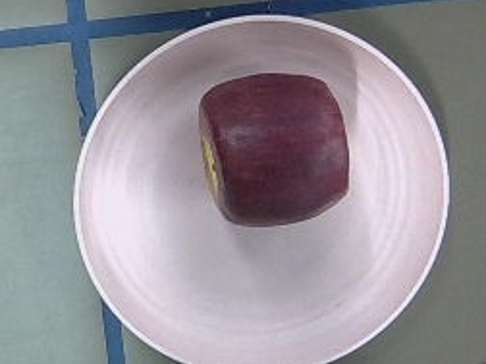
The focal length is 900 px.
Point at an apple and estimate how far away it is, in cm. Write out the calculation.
Position in the image: (274, 151)
Edges: (264, 75), (285, 221)
Size in pixels = √((285 − 264)² + (221 − 75)²) = 148 px
True size ≈ 7.4 cm
Depth = focal length × true size ÷ size in pixels = 900 × 7.4 ÷ 148 = 45.0 cm
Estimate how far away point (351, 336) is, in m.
0.500
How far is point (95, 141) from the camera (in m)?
0.469
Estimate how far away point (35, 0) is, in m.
0.478
